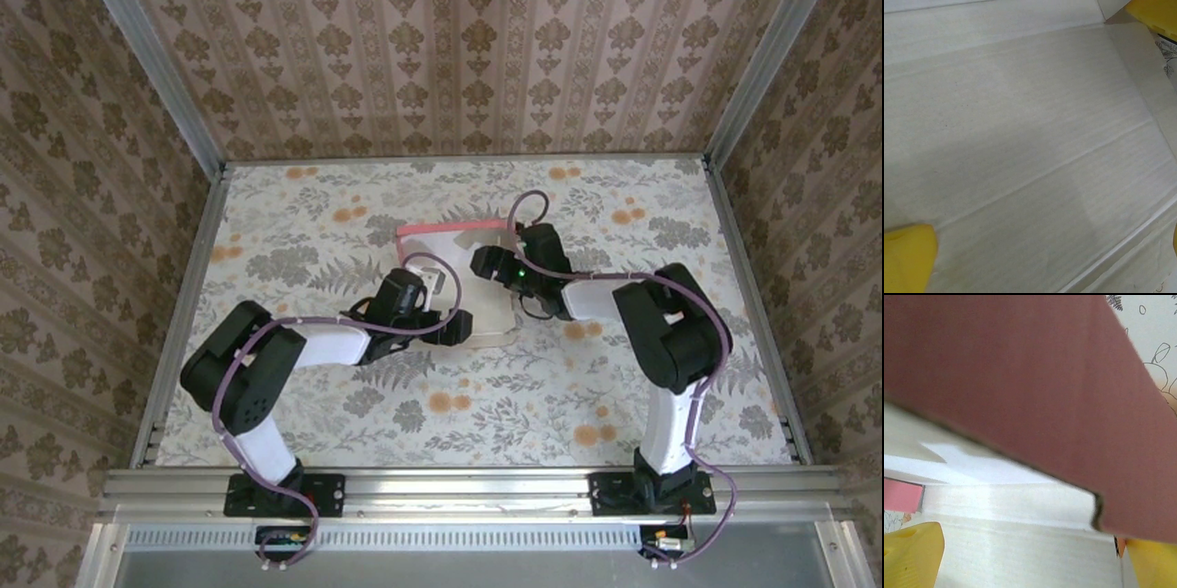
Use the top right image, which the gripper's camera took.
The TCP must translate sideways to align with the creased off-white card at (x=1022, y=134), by 1.6 centimeters left.
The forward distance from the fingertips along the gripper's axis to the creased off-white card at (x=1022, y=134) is 4.6 centimeters.
